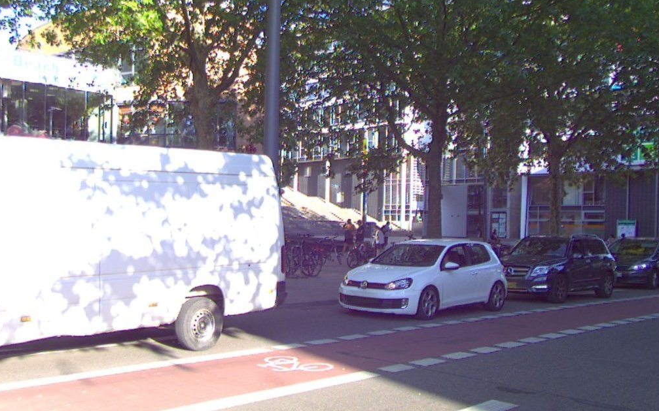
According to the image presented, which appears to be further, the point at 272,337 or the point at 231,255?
the point at 272,337

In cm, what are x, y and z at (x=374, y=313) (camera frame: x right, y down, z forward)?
(78, 195, 1247)

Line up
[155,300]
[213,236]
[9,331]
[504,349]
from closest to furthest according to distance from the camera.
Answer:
[9,331] < [155,300] < [213,236] < [504,349]

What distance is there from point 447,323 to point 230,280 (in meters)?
4.45

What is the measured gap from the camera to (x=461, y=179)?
7488 centimetres

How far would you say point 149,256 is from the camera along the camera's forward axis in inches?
298

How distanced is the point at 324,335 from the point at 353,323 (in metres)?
1.43

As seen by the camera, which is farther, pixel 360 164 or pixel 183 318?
pixel 360 164

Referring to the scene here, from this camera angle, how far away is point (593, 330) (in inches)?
442

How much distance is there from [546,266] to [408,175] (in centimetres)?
5853

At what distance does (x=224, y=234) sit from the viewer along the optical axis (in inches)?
335

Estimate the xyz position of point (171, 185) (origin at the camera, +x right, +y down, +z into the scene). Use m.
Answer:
(-1.99, -0.24, 7.95)

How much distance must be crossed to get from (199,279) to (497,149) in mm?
33299

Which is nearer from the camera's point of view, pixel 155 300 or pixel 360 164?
pixel 155 300

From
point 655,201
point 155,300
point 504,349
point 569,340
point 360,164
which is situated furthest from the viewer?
point 655,201

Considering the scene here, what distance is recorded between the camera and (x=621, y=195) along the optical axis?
5946 centimetres

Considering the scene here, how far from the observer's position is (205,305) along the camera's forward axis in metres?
8.25

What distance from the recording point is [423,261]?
12.8m

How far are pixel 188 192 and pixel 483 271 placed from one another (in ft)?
24.5

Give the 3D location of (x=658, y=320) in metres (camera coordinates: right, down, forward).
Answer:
(5.75, 2.01, 12.85)

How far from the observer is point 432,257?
1413cm

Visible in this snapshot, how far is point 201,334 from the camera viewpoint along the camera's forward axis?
27.0 feet

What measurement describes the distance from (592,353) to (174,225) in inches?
219
